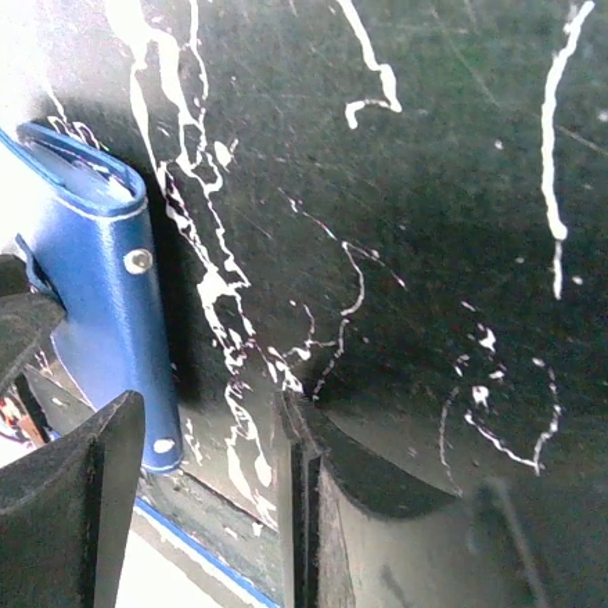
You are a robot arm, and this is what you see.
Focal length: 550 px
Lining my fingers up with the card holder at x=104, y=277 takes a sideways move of 0.025 meters left.
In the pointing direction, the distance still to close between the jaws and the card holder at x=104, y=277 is 0.018 meters.
